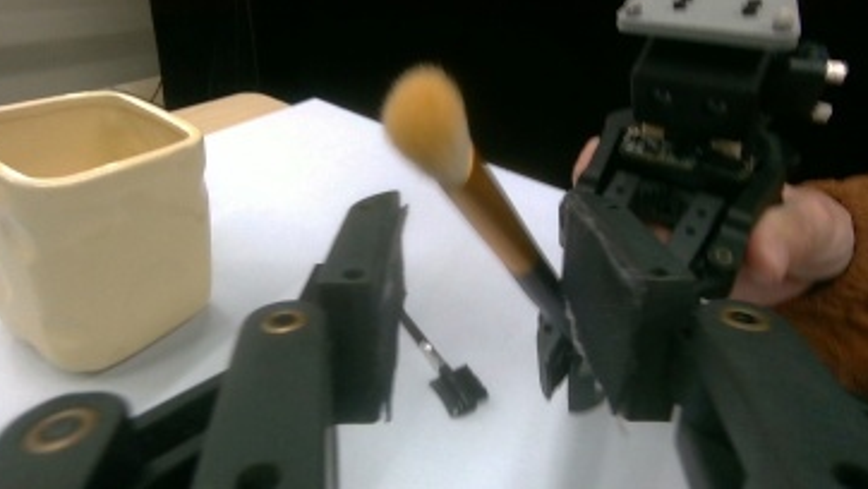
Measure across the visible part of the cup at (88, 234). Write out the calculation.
Actual size ~ 13.4 cm
Endpoints: (61, 96), (114, 362)
Size in pixels = sqrt((114 - 61)**2 + (362 - 96)**2) = 271 px
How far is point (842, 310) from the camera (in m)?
0.236
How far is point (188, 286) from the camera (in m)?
0.272
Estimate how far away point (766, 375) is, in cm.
5.6
